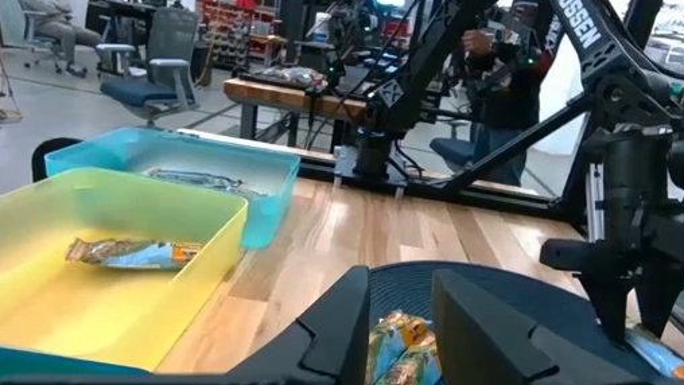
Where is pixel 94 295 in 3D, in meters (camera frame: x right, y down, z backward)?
(-0.220, 0.092, -0.396)

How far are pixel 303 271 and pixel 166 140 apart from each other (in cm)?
34.8

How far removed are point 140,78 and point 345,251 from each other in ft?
14.135

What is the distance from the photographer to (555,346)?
0.207 feet

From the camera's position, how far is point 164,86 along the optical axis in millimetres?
4083

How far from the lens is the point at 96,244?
435 millimetres

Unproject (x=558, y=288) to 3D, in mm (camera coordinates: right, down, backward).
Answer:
(271, 120, -522)

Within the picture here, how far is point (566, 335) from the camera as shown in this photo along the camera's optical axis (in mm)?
430

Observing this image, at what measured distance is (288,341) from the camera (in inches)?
2.64

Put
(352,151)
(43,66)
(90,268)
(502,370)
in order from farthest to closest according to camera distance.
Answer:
(43,66)
(352,151)
(90,268)
(502,370)

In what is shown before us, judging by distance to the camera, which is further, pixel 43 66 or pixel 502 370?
pixel 43 66

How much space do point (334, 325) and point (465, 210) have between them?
0.723 meters

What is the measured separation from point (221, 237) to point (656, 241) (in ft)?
1.352

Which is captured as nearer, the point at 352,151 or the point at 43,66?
the point at 352,151

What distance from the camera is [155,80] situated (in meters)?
4.082

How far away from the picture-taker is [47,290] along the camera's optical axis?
393mm

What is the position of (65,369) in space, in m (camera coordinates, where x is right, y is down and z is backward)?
(-0.147, 0.094, -0.235)

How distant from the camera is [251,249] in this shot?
20.60 inches

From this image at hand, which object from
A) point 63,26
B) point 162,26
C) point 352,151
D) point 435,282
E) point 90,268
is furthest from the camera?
point 63,26

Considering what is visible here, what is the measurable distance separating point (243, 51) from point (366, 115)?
4.239 metres

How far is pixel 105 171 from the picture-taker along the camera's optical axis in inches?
19.30

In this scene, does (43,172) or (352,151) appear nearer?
(43,172)
